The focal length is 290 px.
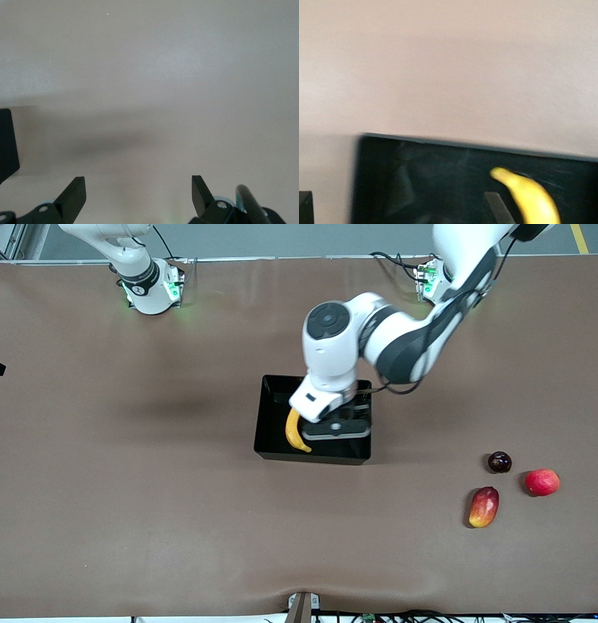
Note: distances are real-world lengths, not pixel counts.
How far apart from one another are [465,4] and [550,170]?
25.2 centimetres

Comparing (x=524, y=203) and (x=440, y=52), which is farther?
(x=440, y=52)

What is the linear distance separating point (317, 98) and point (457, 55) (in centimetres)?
21.5

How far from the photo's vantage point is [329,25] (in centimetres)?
40.8

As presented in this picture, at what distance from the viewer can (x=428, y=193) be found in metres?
0.401

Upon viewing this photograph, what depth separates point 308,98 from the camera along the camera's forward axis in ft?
1.341

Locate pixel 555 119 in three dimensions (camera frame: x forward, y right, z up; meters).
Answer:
(0.400, 0.140, -0.010)

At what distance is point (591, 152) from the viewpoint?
0.399 m

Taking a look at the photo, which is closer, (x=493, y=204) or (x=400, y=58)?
(x=493, y=204)

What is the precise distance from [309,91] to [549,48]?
34.7 centimetres

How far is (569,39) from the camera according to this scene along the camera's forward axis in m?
0.400

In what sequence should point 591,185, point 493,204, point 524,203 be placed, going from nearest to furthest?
point 493,204 < point 524,203 < point 591,185

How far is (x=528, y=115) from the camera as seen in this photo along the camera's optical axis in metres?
0.401

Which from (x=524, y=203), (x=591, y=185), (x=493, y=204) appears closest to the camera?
(x=493, y=204)

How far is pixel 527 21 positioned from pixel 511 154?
18.3 centimetres

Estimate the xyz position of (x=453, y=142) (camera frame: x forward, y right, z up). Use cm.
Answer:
(39.8, 0.6, -4.2)

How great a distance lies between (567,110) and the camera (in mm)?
400

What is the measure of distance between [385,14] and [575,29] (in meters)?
0.262

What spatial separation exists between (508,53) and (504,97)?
0.198 ft

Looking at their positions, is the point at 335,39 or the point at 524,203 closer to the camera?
the point at 524,203

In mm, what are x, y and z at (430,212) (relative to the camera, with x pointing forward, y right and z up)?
(401, -26, -138)

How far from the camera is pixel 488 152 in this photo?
399 mm

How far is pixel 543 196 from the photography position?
1.184 feet
